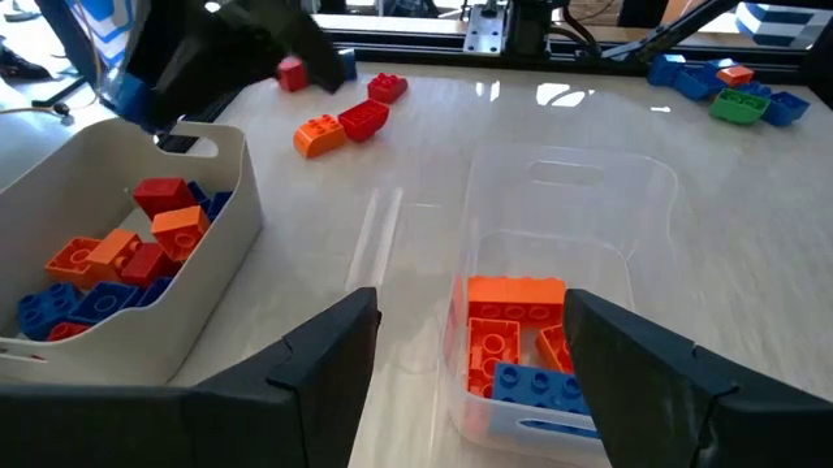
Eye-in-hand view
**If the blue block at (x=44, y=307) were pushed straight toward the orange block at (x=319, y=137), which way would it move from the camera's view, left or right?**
right

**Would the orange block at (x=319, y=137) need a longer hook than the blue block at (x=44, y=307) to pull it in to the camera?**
yes

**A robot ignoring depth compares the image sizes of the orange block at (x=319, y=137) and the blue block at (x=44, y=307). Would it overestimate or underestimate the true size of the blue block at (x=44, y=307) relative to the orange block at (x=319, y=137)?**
overestimate

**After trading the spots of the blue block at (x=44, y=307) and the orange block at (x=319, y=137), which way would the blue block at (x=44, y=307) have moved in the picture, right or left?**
right

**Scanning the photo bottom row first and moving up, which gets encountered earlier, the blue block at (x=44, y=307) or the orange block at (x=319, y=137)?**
the blue block

